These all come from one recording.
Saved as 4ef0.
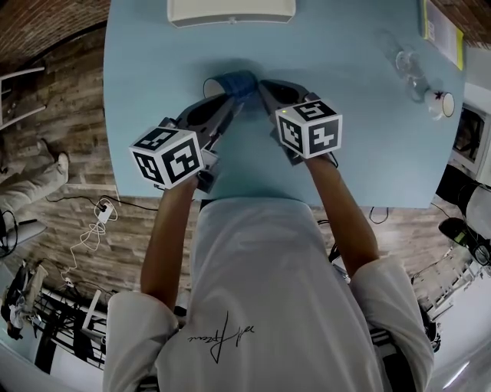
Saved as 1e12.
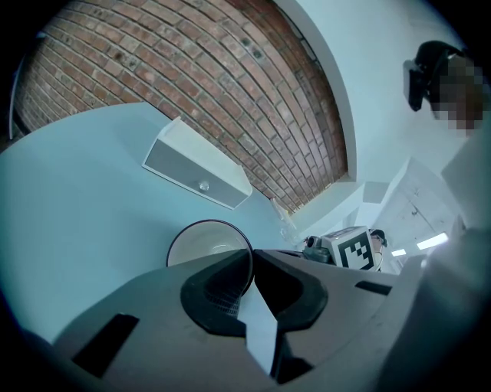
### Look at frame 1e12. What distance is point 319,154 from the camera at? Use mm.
Approx. 668 millimetres.

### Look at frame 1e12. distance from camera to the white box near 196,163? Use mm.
Approx. 200 millimetres.

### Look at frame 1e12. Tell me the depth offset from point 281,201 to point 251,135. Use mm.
Approx. -360 millimetres.

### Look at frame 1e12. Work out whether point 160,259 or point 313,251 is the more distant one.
Point 313,251.

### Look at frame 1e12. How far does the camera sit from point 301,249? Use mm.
Approx. 546 millimetres.

